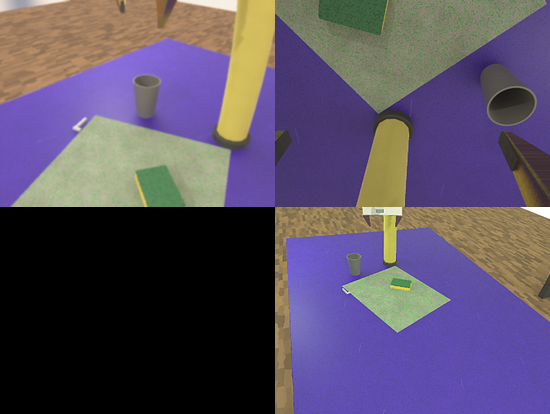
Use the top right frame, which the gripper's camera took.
Looking through the camera, the sponge @ <355, 13> is about 14.5 in away.
The cup @ <508, 100> is at a depth of 16.4 in.
Of the two, the surface at <329, 13> and the surface at <374, 120>, the one nearest the camera is the surface at <329, 13>.
Of the surface at <328, 42> and the surface at <421, 143>, the lower depth value goes to the surface at <328, 42>.
